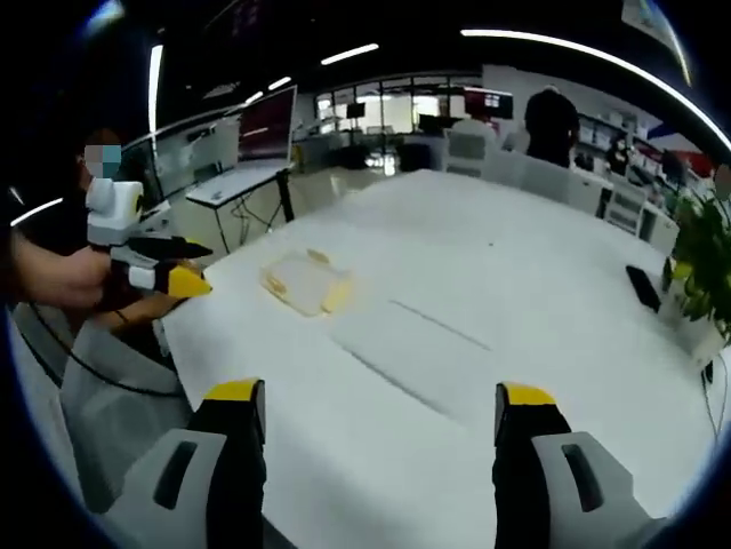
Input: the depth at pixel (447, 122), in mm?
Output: 4306 mm
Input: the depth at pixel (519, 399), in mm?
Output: 80 mm
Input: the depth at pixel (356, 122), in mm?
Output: 4670 mm
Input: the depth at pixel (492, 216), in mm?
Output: 608 mm
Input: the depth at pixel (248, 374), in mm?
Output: 261 mm
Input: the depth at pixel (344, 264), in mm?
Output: 447 mm
